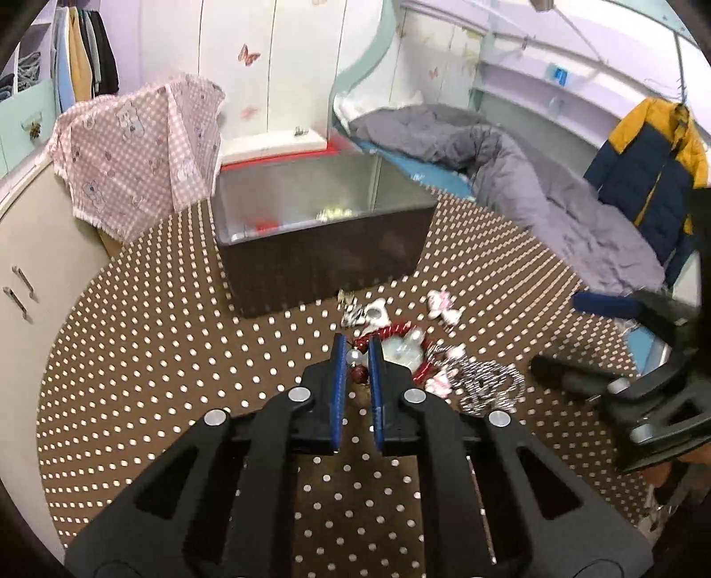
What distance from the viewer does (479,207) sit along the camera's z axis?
12.92 inches

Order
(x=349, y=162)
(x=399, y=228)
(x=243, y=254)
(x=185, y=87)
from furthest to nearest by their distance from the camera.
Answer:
(x=185, y=87) > (x=349, y=162) > (x=399, y=228) > (x=243, y=254)

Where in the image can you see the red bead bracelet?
(391, 331)

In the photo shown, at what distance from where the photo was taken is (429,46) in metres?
1.323

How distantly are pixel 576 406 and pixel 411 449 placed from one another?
18.0cm

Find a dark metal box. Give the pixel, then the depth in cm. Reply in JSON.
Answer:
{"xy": [329, 262], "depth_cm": 17.4}

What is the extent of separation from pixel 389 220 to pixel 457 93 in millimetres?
2142

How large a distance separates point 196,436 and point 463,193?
109.2 centimetres

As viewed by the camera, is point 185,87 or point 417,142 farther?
point 417,142

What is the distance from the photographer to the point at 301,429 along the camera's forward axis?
6.6 centimetres

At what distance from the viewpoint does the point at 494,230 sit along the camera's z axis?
0.959 ft

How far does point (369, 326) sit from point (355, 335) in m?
0.012

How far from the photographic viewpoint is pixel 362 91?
1437 millimetres

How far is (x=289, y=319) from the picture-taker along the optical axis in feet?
0.600

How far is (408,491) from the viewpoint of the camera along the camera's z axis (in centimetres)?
11.0

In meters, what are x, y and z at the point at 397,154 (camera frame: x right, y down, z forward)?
(0.182, -0.551, 1.164)

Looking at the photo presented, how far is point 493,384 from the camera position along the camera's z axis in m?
0.158

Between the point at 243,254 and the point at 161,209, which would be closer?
the point at 243,254

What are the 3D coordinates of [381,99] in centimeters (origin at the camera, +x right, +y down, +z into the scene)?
(15.8, -114.0, 152.4)
